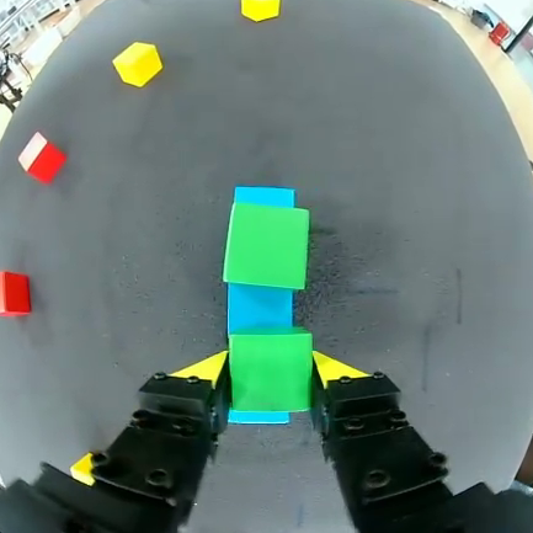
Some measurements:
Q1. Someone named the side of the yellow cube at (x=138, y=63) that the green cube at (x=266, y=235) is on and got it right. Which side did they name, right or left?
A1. right

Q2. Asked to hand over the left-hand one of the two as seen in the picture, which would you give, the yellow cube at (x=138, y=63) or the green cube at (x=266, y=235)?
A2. the yellow cube

